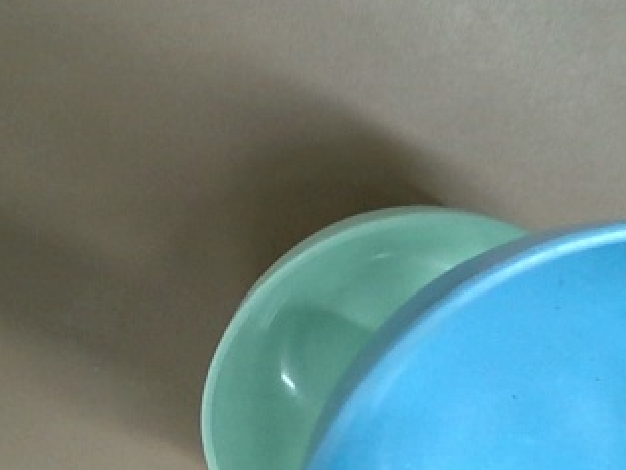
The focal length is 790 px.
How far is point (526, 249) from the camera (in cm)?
12.9
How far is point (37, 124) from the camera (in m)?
0.250
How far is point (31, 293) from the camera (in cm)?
27.0
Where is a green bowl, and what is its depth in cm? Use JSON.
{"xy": [322, 301], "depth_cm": 26.9}
